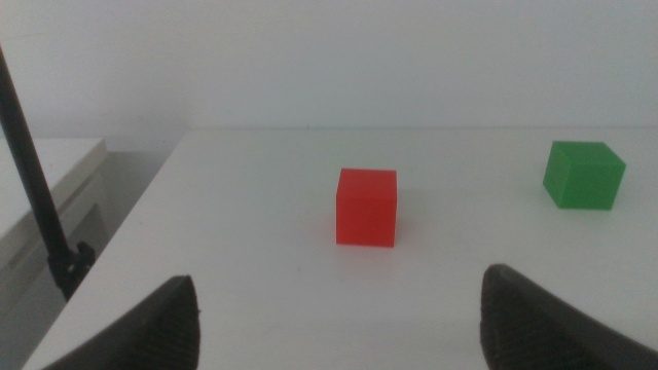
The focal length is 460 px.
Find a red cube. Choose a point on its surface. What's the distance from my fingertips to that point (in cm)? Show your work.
Where the fingertips would meet: pixel (344, 306), depth ≈ 11.9 cm
Red cube: pixel (366, 207), depth ≈ 40.2 cm
Forward = object depth - fingertip depth = 40.2 - 11.9 = 28.3 cm
Right of the fingertips ≈ 2.9 cm
Down from the fingertips ≈ -1.2 cm
Total distance = sqrt(forward^2 + right^2 + down^2) = sqrt(28.3^2 + 2.9^2 + (-1.2)^2) = 28.5 cm
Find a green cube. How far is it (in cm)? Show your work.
Location: (584, 176)
Edges: (583, 208), (585, 142)
Apparent span = sqrt((585 - 583)^2 + (208 - 142)^2) = 66 px
True span ≈ 7.1 cm
Distance = focal length * true span / apparent span = 460 * 7.1 / 66 = 49.5 cm
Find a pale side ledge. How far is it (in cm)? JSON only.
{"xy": [51, 163], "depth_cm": 57.7}
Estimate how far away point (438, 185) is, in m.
0.516
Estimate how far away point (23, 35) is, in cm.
59.3
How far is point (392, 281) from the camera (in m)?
0.377
